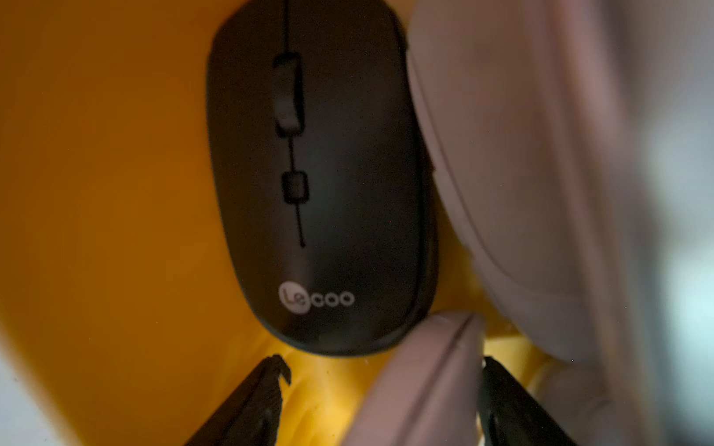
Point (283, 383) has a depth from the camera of 11.3 cm.
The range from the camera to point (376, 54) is 7.4 cm.
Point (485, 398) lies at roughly 8.8 cm from the camera.
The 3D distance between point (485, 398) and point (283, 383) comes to 7.0 cm.
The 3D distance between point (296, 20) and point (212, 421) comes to 9.5 cm.
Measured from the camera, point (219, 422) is 7.3 cm away.
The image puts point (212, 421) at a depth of 7.3 cm.
